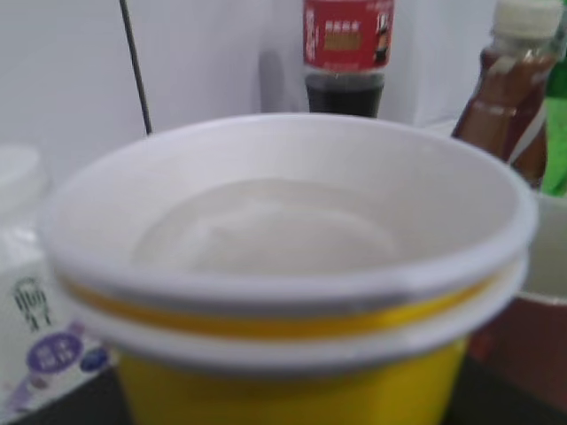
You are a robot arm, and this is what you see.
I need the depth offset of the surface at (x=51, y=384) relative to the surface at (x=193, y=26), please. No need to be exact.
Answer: Around -16cm
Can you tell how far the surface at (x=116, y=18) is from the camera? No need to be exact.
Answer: Around 31cm
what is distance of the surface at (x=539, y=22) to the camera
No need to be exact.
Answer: Around 22cm
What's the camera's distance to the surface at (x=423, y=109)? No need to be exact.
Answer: Around 49cm
